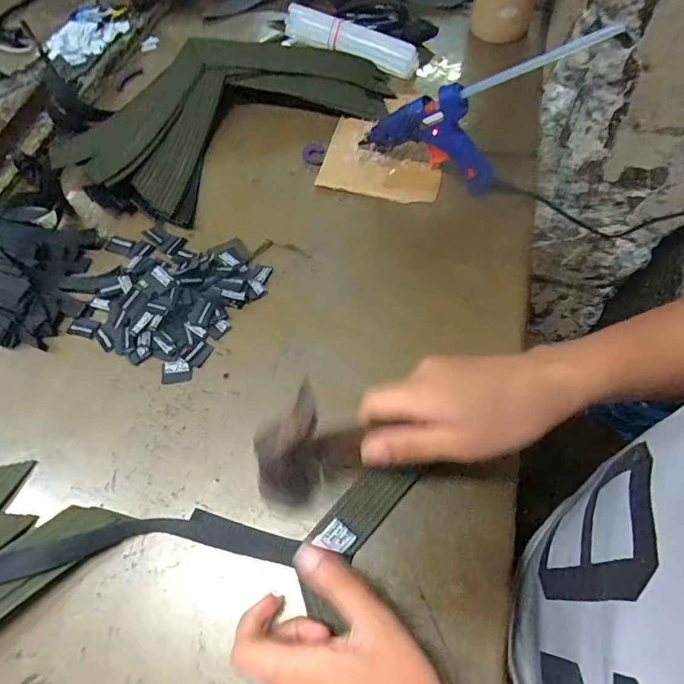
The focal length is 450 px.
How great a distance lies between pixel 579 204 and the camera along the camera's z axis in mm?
578

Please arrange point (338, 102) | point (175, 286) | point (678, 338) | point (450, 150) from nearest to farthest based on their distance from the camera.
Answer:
1. point (678, 338)
2. point (175, 286)
3. point (450, 150)
4. point (338, 102)

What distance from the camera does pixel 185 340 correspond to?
0.395 m

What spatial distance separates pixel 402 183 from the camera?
483 mm

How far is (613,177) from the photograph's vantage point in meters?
0.532

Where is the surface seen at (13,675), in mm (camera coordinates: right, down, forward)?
(-207, 210, 286)

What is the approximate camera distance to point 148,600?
1.001 ft

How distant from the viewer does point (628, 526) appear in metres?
0.245

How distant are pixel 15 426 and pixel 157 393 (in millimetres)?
110

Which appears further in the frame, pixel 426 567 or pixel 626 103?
pixel 626 103

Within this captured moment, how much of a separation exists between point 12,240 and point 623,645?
1.803ft

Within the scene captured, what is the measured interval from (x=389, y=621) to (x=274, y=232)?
0.344 meters

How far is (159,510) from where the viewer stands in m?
0.334

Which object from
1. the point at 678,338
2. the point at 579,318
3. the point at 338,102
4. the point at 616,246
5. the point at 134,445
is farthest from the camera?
the point at 579,318

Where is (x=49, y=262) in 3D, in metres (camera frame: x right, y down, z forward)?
(-0.278, -0.076, 0.431)

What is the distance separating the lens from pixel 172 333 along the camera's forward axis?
39.6cm

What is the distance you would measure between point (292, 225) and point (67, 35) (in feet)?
1.496

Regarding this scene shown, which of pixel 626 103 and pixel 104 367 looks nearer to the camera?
pixel 104 367

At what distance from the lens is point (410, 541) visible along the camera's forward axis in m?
0.318

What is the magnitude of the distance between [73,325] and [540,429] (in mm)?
392

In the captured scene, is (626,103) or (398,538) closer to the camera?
(398,538)

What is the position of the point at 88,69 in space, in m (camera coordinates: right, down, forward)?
(-0.325, -0.349, 0.581)

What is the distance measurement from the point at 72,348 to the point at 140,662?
25.1 centimetres
